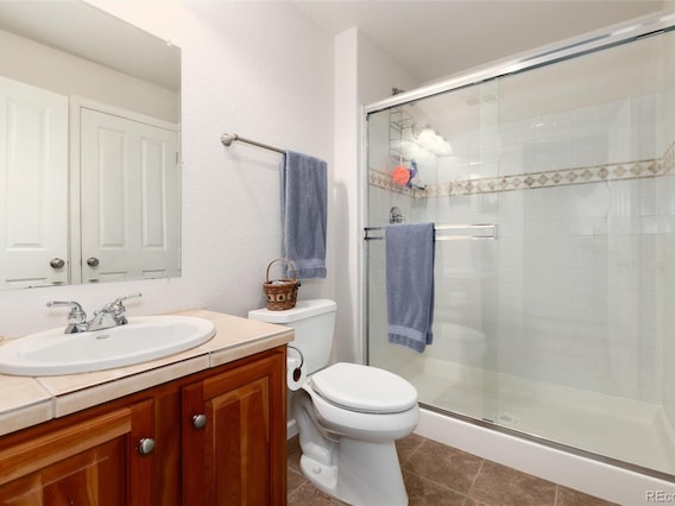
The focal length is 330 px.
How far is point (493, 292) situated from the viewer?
7.22 ft

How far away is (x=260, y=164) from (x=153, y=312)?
2.71ft

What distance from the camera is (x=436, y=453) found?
64.1 inches

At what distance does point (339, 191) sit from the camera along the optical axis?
2.10 meters

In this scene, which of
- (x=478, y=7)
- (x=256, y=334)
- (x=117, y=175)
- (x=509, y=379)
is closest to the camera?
(x=256, y=334)

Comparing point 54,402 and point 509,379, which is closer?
point 54,402

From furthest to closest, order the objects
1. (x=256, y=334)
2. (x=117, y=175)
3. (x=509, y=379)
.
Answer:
(x=509, y=379), (x=117, y=175), (x=256, y=334)

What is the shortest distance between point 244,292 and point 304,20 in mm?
1561

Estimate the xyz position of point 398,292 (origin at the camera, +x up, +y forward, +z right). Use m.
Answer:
(-0.23, 1.88, 0.35)

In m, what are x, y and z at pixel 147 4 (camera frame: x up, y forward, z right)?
(0.93, 1.24, -0.70)

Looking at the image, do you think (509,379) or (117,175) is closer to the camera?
(117,175)

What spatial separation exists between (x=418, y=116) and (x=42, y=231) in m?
2.00

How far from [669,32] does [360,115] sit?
1400 mm

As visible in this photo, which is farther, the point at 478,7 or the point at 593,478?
the point at 478,7

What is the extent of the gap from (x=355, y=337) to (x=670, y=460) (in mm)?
1487

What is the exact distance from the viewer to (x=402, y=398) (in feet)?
4.01

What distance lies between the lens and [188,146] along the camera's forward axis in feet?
4.40

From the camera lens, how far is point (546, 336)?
2.11 m

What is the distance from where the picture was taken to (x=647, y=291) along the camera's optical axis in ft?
6.00

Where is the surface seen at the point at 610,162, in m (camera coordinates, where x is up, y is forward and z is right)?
(0.55, 1.95, 1.64)

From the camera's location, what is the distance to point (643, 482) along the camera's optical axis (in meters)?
1.25

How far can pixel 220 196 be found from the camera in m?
1.46

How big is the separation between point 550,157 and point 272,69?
5.86 feet
